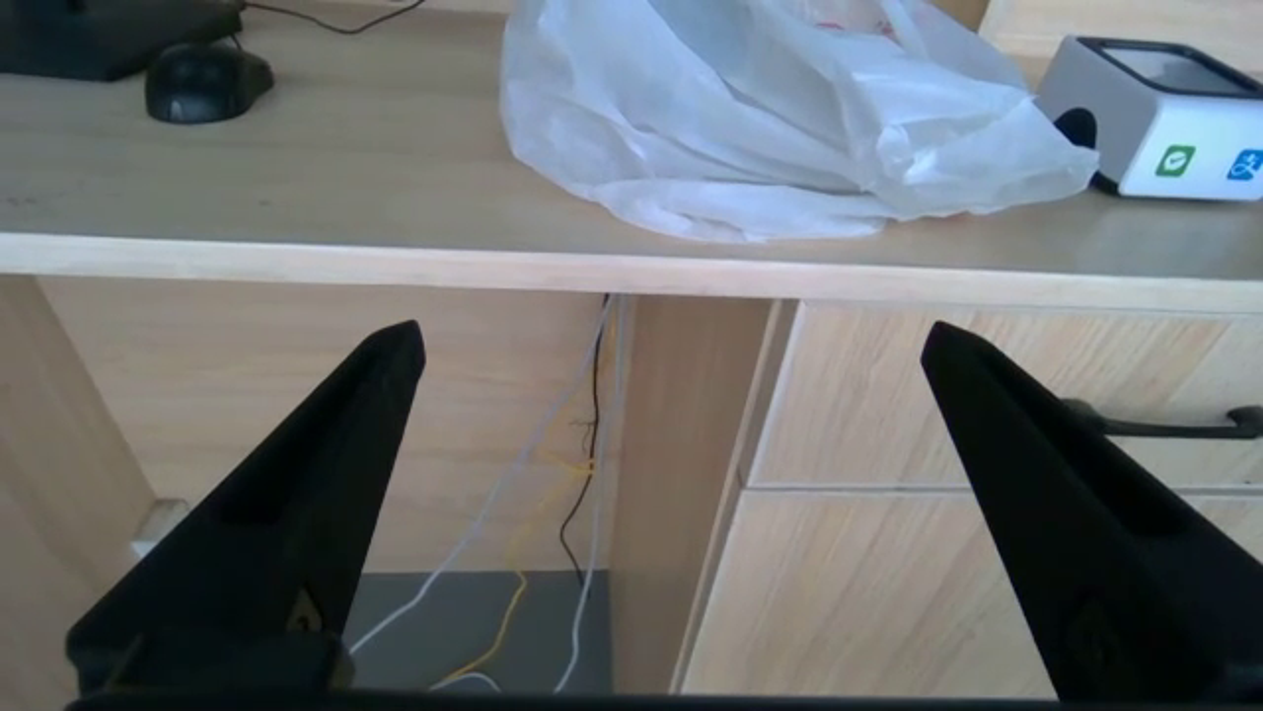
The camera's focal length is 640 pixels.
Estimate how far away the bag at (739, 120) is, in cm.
28.8
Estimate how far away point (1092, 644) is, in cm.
8.1
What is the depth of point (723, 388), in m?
0.402
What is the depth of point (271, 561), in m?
0.072
